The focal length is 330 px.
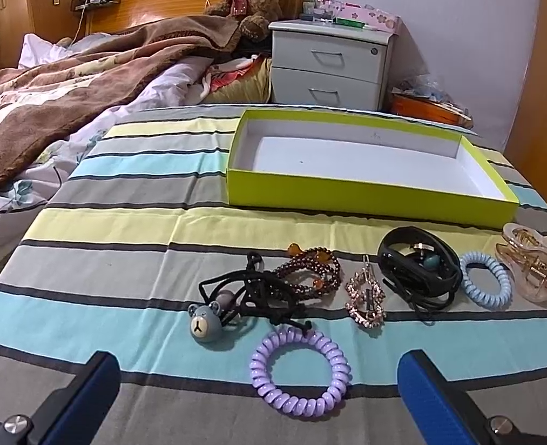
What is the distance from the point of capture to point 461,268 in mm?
222

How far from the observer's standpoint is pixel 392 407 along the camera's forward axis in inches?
5.80

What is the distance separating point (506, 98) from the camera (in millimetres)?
1164

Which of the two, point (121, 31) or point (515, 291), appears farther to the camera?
point (121, 31)

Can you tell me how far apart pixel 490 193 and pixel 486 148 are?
18.4 cm

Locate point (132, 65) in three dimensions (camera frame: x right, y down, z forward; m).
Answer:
(-0.438, -0.510, 0.906)

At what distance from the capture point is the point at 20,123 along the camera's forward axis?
56.8 centimetres

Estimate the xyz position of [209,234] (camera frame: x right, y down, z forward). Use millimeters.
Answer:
(-48, 9, 247)

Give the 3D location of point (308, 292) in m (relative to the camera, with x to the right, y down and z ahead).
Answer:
(0.022, 0.043, 0.198)

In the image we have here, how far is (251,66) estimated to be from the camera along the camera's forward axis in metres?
1.091

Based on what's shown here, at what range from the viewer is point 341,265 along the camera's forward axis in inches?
8.99

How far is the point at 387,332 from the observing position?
7.33 inches

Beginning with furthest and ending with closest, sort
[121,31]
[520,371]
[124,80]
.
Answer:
1. [121,31]
2. [124,80]
3. [520,371]

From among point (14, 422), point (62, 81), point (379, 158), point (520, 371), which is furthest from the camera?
point (62, 81)

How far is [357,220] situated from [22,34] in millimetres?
2357

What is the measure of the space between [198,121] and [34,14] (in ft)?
6.499

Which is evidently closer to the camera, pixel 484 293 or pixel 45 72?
pixel 484 293

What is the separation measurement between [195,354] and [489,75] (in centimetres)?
159.3

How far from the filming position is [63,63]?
1.106 metres

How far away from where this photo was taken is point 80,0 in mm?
1526

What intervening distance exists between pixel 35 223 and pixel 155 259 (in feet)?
0.474

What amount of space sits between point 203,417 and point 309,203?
18.1cm

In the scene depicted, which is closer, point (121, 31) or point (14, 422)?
point (14, 422)
